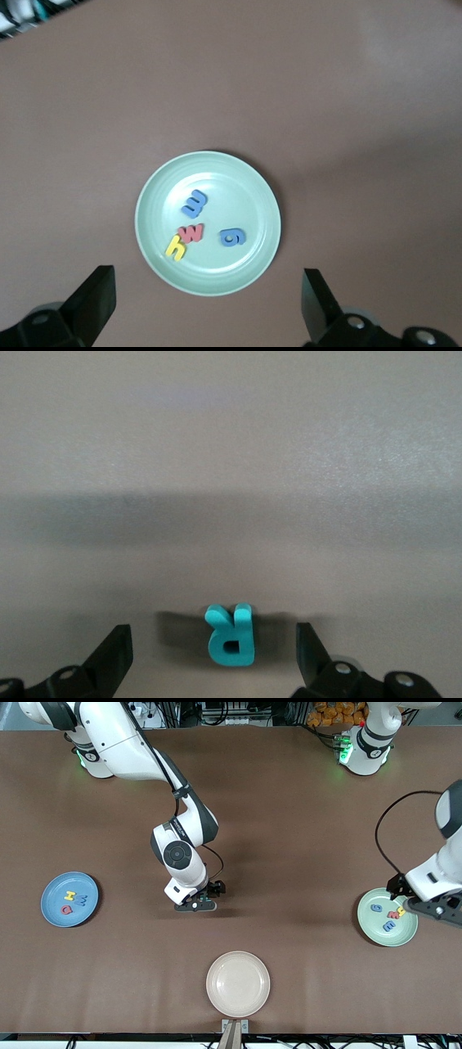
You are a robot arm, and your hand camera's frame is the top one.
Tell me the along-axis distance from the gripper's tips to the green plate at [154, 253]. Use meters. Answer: 0.278 meters
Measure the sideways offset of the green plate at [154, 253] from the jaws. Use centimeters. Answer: Left 9.6 centimeters
